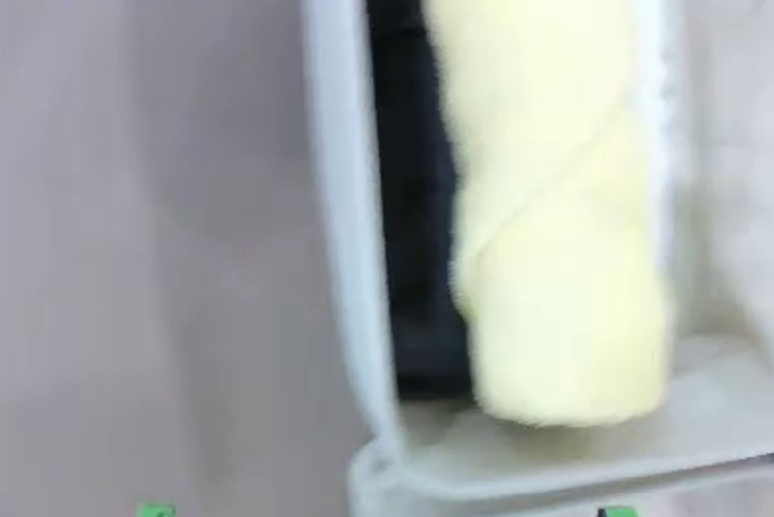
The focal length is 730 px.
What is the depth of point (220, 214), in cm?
36.9
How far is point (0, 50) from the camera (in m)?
0.328
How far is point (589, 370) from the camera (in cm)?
27.1
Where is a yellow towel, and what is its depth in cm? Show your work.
Position in the image: (561, 292)
Edges: (455, 151), (641, 128)
Size in the image = √((641 - 455)² + (151 - 128)²) = 187 px
Physical size ≈ 7.2 cm
Distance from the camera = focal length · physical size / size in the image = 730 · 7.2 / 187 = 28.1 cm
